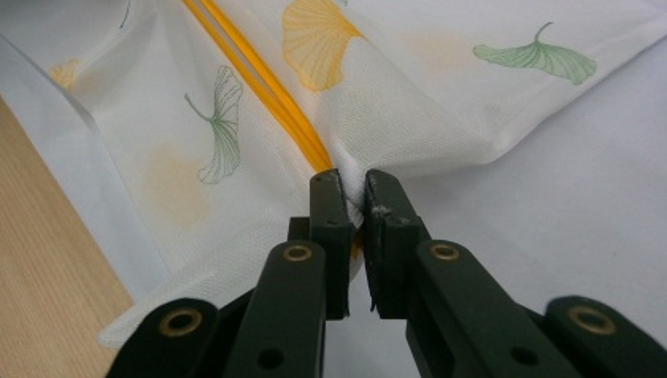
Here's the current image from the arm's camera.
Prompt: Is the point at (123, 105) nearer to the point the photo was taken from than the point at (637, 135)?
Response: No.

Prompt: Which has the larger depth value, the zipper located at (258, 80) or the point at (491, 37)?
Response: The point at (491, 37).

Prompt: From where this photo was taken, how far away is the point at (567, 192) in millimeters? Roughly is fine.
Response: 156 millimetres.

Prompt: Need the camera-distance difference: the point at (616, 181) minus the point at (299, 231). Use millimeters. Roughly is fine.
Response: 69 millimetres.

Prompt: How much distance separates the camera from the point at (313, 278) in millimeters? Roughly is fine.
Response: 64 millimetres.

